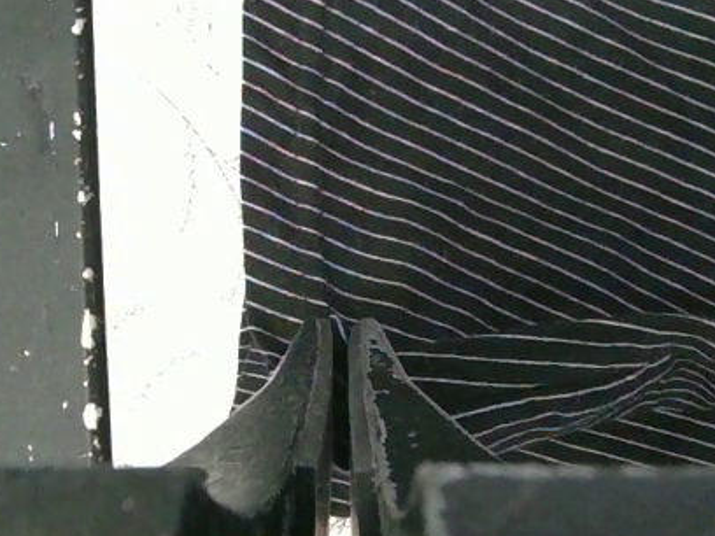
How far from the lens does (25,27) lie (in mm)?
219

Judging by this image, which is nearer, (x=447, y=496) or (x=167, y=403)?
(x=447, y=496)

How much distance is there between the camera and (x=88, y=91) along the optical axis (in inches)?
8.59

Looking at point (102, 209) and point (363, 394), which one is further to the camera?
point (102, 209)

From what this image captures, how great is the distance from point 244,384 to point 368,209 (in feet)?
0.201

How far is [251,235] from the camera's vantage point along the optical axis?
214 mm

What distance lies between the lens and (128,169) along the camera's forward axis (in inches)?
8.58

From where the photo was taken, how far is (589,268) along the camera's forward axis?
20.8 cm

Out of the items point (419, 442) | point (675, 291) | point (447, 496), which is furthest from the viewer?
point (675, 291)

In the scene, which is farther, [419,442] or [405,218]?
[405,218]

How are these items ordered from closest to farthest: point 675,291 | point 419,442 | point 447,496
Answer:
point 447,496, point 419,442, point 675,291

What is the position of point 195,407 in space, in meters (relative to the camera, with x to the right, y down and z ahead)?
(-0.047, 0.040, 0.219)

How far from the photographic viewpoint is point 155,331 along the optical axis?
21.9 centimetres

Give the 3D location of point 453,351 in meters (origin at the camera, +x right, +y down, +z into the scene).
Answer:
(0.026, 0.023, 0.210)

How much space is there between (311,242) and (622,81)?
0.095 metres

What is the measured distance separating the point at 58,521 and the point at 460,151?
0.611 feet

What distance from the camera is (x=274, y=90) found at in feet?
0.691

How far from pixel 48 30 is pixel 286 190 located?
0.282 feet

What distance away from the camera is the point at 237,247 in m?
0.215

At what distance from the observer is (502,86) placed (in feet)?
0.679

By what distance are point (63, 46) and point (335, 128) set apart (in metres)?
0.085

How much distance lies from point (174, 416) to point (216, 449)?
0.142 m

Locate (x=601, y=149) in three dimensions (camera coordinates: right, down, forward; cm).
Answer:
(6.6, -3.2, 20.5)
